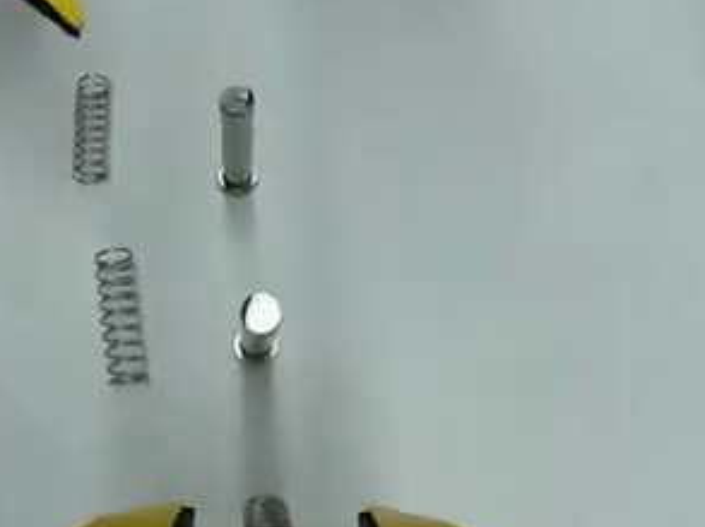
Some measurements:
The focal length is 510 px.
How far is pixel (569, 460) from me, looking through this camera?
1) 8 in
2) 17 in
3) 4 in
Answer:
1)
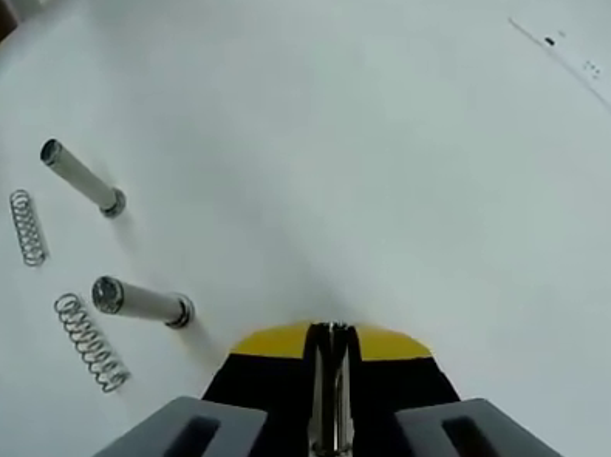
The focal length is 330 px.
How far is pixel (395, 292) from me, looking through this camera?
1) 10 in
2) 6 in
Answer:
2)
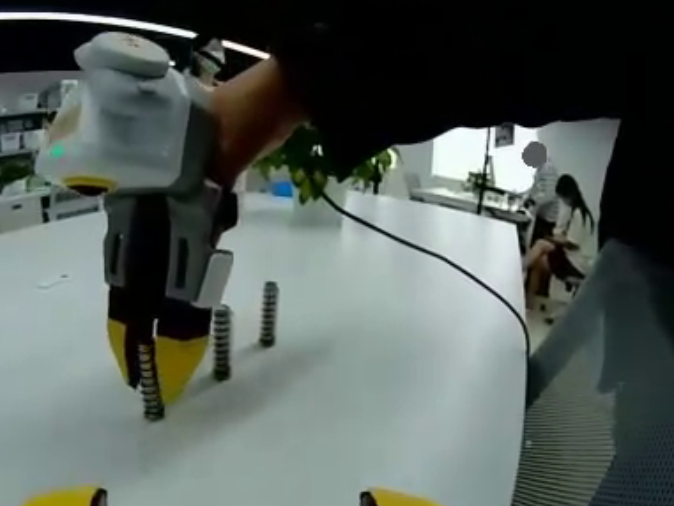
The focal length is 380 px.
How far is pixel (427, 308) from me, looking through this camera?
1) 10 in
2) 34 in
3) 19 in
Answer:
3)
